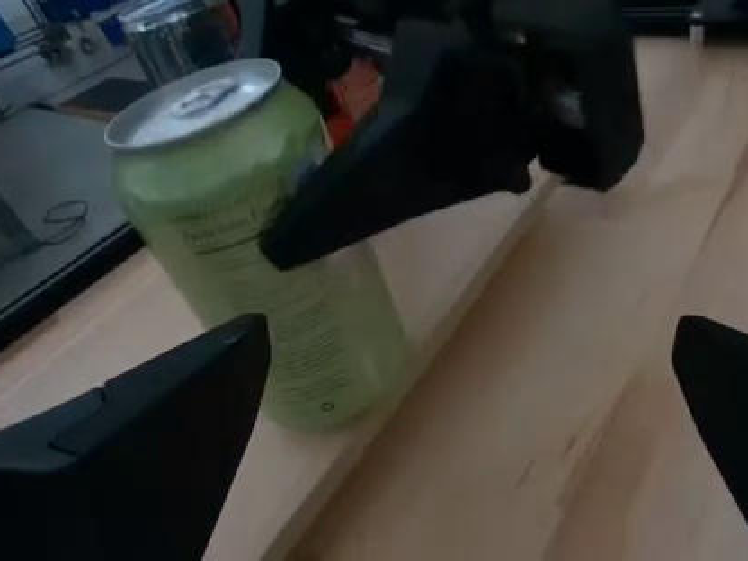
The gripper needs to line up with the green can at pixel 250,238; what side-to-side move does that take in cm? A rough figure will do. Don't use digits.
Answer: Left by six centimetres
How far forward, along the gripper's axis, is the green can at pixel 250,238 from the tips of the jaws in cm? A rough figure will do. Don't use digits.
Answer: Six centimetres
